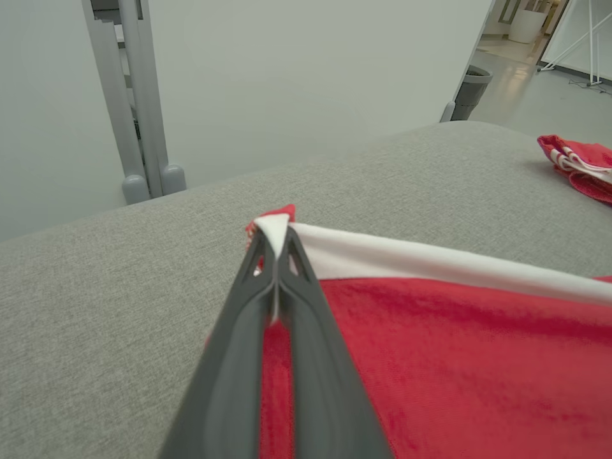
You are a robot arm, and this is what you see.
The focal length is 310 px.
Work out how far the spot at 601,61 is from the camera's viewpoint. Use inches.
The spot at 601,61 sits about 108.4 in away.
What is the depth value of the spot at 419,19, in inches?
The depth is 28.5 in.
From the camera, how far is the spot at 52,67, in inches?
It's roughly 13.3 in from the lens.
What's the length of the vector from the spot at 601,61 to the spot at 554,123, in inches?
Best guess: 67.9 in.
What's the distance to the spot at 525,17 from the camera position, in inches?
Roughly 134.8 in.
